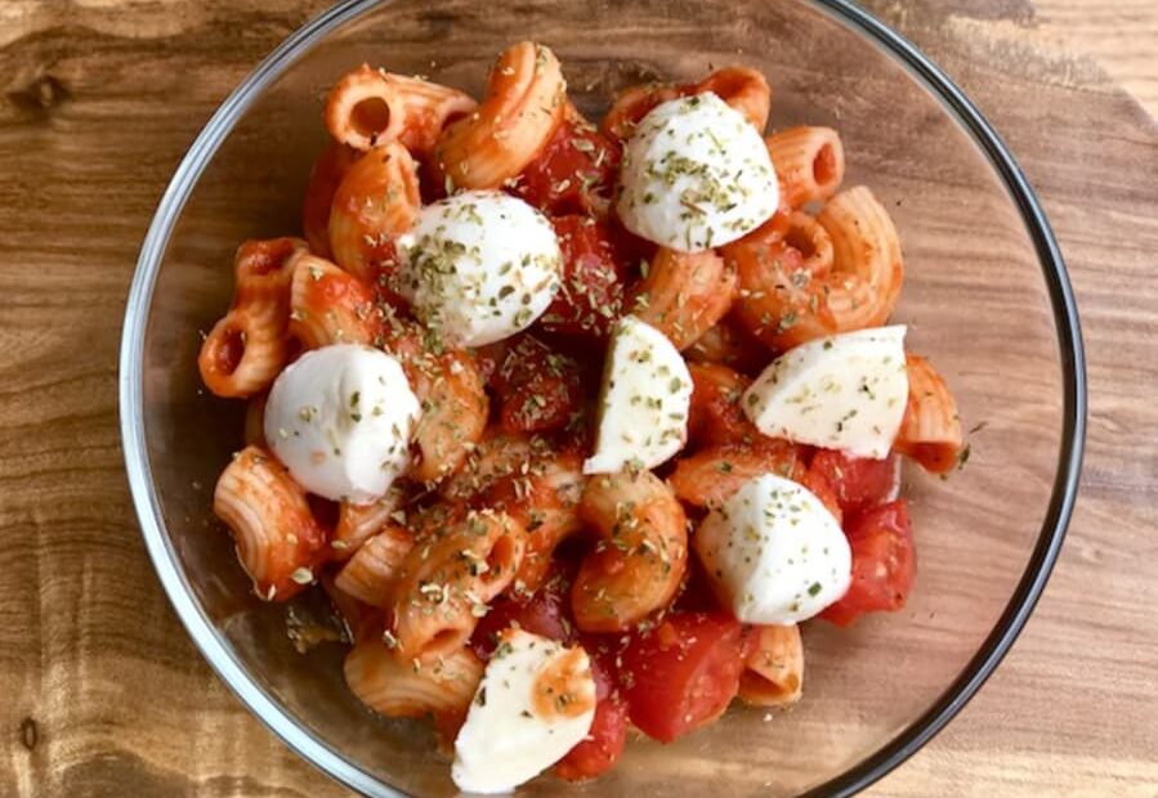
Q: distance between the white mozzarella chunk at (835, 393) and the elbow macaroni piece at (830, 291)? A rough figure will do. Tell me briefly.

Close to 21 mm.

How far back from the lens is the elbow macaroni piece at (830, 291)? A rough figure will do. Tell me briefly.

Looks like 408 mm.

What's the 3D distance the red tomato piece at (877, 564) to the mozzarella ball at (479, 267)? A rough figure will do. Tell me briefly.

I'd say 97 mm.

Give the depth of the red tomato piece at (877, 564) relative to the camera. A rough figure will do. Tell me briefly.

Approximately 410 mm.

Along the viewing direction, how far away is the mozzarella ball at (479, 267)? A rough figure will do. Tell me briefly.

Somewhere near 391 mm.

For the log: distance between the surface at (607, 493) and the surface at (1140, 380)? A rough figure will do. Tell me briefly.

About 128 mm, straight-line.

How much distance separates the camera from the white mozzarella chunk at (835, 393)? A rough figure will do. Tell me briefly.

399 mm.

